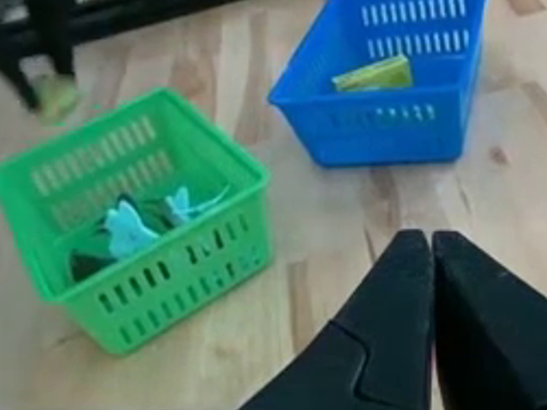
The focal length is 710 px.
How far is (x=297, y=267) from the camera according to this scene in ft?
1.21

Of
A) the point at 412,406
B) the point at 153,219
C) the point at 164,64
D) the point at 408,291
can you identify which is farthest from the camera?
the point at 164,64

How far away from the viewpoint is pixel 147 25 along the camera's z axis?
73.0cm

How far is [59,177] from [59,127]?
0.17 metres

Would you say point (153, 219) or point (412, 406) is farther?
point (153, 219)

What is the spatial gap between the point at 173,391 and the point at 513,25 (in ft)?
1.17

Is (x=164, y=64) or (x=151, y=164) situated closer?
(x=151, y=164)

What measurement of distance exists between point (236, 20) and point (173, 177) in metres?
0.26

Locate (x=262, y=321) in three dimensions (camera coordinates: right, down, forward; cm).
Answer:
(-0.4, 5.5, 34.7)

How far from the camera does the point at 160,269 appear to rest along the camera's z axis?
0.34 m

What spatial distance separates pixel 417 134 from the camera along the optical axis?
15.17 inches

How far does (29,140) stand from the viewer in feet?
1.92

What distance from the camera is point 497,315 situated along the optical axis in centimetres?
7.5

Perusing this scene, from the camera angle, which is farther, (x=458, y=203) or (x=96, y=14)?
(x=96, y=14)

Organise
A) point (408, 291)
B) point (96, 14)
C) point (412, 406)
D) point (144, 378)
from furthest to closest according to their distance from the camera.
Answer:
point (96, 14) > point (144, 378) > point (408, 291) > point (412, 406)

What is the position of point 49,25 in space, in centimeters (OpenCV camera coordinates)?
(-14.4, -11.8, 47.9)

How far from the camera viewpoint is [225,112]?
20.89 inches

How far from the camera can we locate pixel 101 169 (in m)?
0.45

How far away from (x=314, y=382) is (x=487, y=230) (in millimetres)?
300

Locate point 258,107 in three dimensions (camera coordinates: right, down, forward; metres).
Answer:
(-0.010, -0.071, 0.519)

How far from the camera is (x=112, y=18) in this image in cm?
72.9

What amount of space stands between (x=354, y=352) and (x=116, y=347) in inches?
11.79
